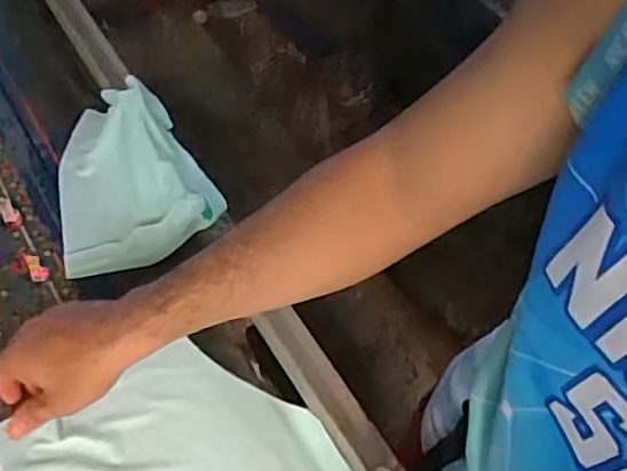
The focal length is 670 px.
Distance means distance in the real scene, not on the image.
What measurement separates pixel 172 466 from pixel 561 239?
38.7 cm

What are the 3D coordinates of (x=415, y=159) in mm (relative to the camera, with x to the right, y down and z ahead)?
(64, -47, 415)

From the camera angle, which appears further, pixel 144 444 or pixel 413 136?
pixel 144 444

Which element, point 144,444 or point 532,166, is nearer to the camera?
point 532,166

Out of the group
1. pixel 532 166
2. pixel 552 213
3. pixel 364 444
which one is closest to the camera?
pixel 552 213

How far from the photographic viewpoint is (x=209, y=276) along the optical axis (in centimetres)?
48.3

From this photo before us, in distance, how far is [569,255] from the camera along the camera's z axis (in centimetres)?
31.6

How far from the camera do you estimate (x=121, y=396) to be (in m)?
0.585

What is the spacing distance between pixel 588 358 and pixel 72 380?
369mm

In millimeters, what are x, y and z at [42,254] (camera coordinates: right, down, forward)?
(-274, 19, 676)

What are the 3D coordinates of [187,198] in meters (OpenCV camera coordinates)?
(-0.129, -0.038, 0.678)

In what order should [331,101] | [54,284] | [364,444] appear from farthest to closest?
[331,101]
[54,284]
[364,444]

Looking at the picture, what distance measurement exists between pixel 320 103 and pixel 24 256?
1263mm

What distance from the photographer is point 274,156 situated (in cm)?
179.5

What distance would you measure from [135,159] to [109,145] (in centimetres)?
4.3

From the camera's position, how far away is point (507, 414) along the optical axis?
1.379ft

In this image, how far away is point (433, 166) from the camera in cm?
41.3

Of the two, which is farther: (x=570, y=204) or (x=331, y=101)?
(x=331, y=101)

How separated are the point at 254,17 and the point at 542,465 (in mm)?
1883

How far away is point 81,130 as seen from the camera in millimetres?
785

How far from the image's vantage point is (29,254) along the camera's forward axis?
67.2 centimetres

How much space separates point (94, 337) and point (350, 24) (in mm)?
1384

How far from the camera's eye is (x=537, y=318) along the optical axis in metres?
0.361
